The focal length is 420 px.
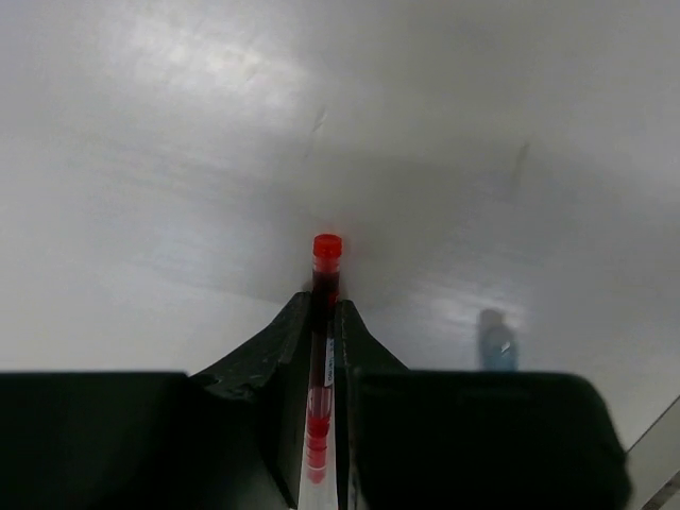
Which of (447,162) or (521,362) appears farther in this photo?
(521,362)

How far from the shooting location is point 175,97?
12.3cm

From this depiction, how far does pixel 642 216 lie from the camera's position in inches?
5.42

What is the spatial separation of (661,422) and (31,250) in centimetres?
25.8

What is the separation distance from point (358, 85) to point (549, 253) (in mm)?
86

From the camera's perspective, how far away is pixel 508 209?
0.450 feet

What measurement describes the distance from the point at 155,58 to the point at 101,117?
0.083 feet

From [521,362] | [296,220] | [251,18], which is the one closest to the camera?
[251,18]

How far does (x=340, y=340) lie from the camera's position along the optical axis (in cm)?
10.1

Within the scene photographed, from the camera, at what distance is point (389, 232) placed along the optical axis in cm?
14.1

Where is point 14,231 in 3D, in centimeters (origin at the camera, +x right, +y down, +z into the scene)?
(-11.3, -1.0, 14.3)

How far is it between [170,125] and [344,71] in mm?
55

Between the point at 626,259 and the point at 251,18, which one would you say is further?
the point at 626,259

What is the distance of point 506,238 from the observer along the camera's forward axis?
142 millimetres

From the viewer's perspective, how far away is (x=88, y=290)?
6.01 inches

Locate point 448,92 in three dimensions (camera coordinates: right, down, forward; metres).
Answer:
(0.032, -0.049, 0.122)

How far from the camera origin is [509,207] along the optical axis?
0.449 ft

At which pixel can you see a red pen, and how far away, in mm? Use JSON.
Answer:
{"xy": [326, 250], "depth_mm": 139}
